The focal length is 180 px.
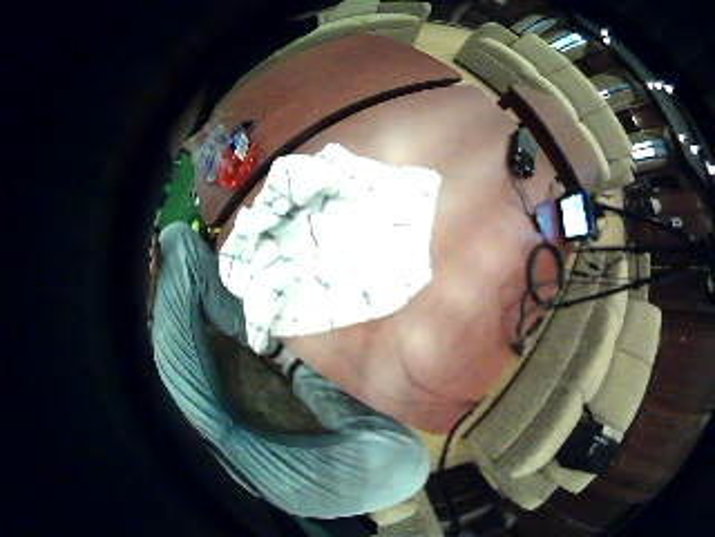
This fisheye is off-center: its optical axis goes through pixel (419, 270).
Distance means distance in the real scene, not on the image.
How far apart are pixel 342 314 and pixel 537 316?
0.422 metres

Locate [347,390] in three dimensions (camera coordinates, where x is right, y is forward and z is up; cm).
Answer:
(-12.3, 25.4, -20.5)

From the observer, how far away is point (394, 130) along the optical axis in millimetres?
280

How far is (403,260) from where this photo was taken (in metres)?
0.272

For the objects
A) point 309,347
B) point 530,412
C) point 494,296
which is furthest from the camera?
point 530,412

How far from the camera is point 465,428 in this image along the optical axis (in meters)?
0.812

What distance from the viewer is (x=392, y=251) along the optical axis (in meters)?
0.267

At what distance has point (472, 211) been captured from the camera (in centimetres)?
32.4

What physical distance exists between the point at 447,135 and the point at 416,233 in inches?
9.37

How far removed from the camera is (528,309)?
0.368 meters

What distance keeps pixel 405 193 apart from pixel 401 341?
0.238 metres

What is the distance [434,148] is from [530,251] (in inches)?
12.02

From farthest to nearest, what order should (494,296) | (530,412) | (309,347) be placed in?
(530,412)
(494,296)
(309,347)

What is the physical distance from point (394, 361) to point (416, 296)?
117 millimetres

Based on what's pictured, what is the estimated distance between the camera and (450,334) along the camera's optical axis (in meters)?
0.309

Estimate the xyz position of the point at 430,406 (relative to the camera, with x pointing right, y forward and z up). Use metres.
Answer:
(0.022, 0.297, -0.267)

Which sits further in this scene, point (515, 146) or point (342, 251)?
point (515, 146)

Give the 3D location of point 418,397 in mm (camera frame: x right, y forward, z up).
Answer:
(-1, 291, -237)

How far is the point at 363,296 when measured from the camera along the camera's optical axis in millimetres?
253

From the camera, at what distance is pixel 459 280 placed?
1.029ft

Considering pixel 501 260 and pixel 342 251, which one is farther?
pixel 501 260

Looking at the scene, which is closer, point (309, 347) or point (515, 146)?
point (309, 347)

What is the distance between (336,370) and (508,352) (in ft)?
1.147
